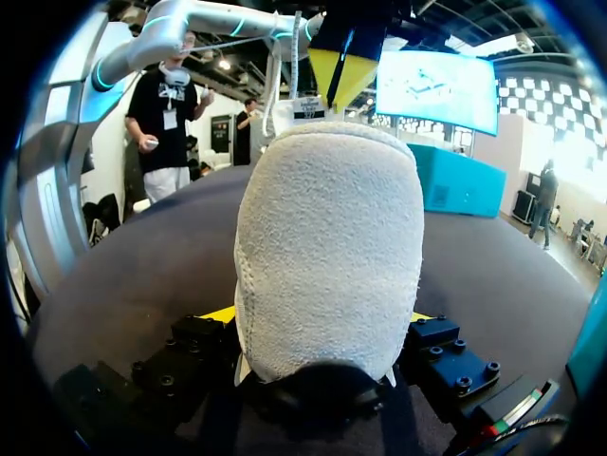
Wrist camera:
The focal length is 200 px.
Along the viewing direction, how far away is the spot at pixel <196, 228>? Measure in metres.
About 0.266 m from the camera.
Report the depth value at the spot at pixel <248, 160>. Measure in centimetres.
It's about 305.8 cm away.
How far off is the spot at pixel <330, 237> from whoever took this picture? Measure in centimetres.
That's 5.4 cm.
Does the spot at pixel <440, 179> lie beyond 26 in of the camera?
No
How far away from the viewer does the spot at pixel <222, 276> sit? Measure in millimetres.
Its depth is about 176 mm.
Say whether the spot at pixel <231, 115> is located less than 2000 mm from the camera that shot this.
No
